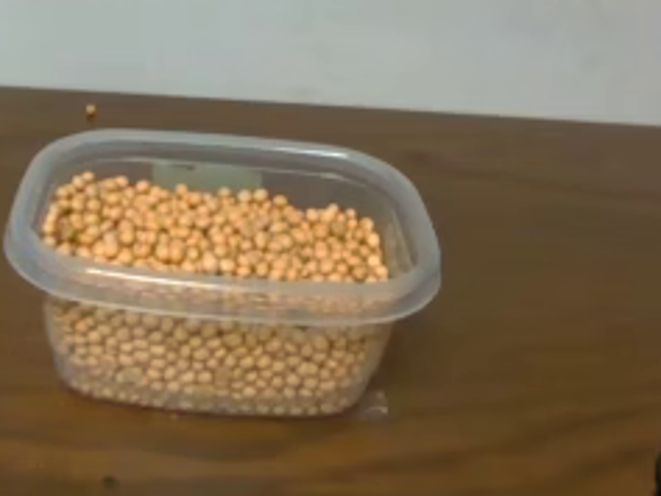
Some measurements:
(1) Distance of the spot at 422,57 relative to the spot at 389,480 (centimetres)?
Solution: 36.3
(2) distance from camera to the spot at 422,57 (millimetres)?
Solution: 632
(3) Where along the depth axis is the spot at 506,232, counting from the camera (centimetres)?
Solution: 51.7
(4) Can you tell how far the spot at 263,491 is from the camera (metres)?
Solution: 0.325
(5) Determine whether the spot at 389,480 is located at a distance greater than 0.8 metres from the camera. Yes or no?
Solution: No.
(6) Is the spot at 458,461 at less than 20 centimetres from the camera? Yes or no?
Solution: No.
